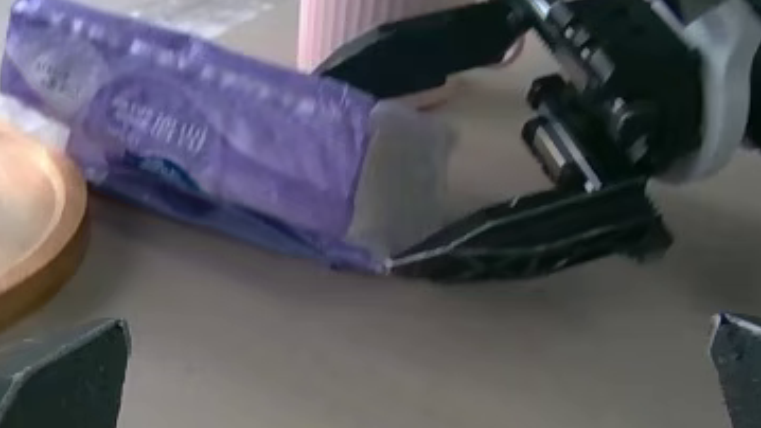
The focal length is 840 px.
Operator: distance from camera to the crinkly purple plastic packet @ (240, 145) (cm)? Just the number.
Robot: 22.5
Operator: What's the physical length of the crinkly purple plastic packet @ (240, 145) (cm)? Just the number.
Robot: 13.8
